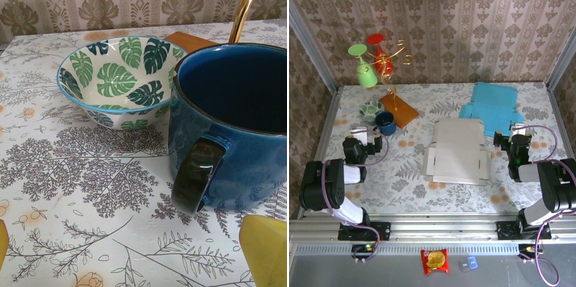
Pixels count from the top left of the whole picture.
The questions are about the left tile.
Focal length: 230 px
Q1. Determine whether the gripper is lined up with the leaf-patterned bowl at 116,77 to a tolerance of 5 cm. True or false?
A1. True

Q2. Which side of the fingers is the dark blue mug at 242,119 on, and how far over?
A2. Right: 9.9 cm

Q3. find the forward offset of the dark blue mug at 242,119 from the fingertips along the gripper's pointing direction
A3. 11.0 cm

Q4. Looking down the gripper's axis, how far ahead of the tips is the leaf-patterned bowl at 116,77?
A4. 19.4 cm

